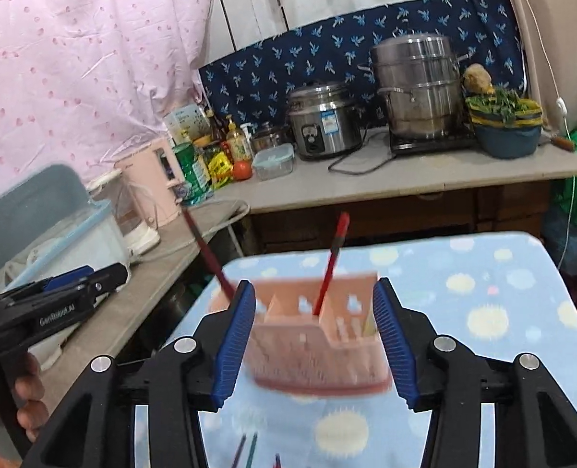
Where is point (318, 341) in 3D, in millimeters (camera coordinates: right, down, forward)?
(28, 105, 276)

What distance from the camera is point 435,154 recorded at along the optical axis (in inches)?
31.75

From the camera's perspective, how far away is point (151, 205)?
0.82 metres

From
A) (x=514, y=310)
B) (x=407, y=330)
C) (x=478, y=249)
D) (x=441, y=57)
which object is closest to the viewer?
(x=407, y=330)

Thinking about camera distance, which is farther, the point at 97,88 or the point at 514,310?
the point at 97,88

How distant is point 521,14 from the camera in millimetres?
592

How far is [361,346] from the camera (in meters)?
0.27

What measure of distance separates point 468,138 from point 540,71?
1.623 ft

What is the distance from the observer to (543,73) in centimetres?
66.5

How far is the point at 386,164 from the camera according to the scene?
2.760 ft

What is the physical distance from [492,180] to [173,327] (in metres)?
0.91

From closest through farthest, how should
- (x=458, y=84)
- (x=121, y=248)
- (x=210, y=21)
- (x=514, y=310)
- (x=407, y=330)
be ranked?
(x=407, y=330) < (x=514, y=310) < (x=121, y=248) < (x=458, y=84) < (x=210, y=21)

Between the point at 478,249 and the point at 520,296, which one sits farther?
the point at 478,249

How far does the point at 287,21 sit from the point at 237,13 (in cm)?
26.7

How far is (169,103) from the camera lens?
1149 mm

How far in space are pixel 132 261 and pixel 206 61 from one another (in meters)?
1.13

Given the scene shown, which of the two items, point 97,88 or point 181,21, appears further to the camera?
point 181,21

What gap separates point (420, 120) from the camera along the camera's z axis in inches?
30.65

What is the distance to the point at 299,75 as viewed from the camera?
45.09 inches

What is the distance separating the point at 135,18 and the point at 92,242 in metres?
0.97

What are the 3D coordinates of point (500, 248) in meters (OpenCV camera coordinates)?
(0.375, 0.033, 0.433)

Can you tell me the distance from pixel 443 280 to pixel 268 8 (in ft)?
4.41

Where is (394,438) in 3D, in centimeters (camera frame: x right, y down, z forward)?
(10.7, 22.5, 25.1)
